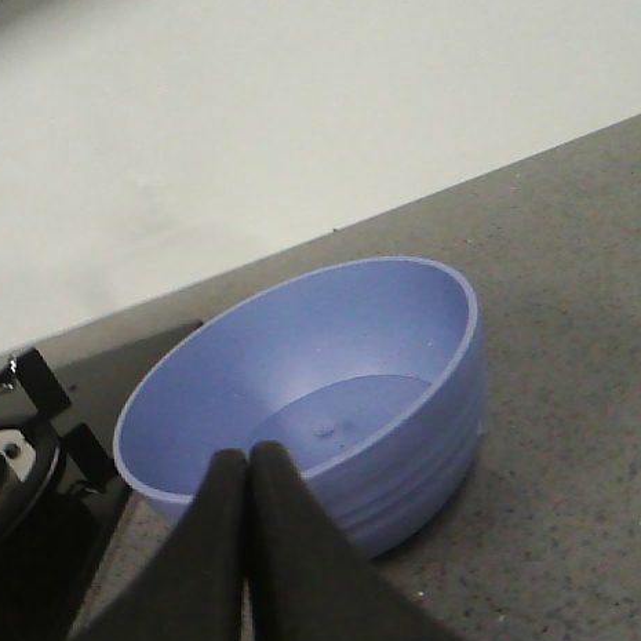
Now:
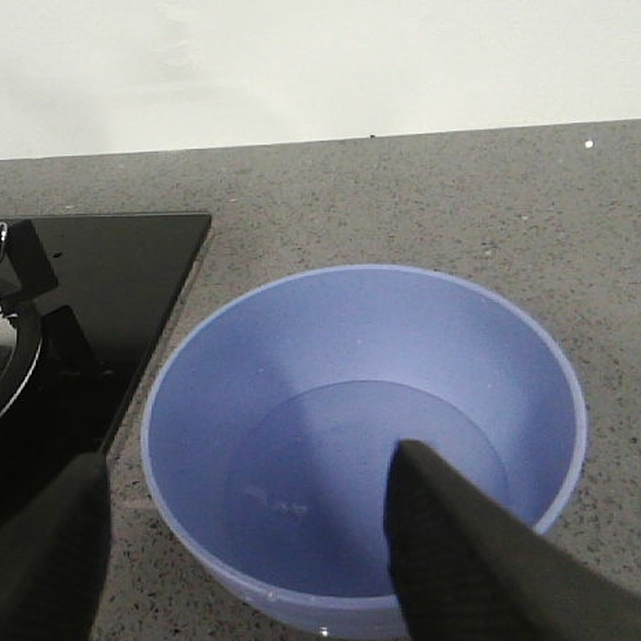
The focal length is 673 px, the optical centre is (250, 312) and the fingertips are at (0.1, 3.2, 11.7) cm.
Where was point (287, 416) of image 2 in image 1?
[269, 432]
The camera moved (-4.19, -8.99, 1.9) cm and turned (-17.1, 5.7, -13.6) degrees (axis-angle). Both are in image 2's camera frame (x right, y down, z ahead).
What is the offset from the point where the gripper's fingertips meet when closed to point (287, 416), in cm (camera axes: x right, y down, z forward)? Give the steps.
In image 1: (269, 432)
Lens distortion: small
With the camera's turn undone = (269, 432) rotated by (17.1, -5.7, 13.6) degrees = (197, 224)
Parallax in y = 224 - 416 = -192 px
Pixels from centre = 224 - 312 = -88 px
Depth = (focal length × move down - pixels from centre × move ahead) / parallax = (673 × (-8.99) - (-88) × 1.9) / (-192) = (-6050.27 - (-167.2)) / (-192) = -5883.07 / (-192) = 30.6 cm
Right of the camera = (x - centre x) × depth / focal length = (287 - 250) × 30.6 / 673 = 1.7 cm
Down from the camera = (y - centre y) × depth / focal length = (416 - 312) × 30.6 / 673 = 4.7 cm
From the fingertips = (right, down, depth) - fingertips = (1.7, 4.7, 30.6) - (0.1, 3.2, 11.7) = (1.6, 1.5, 18.9) cm
Would the fingertips close on that exact spot? no
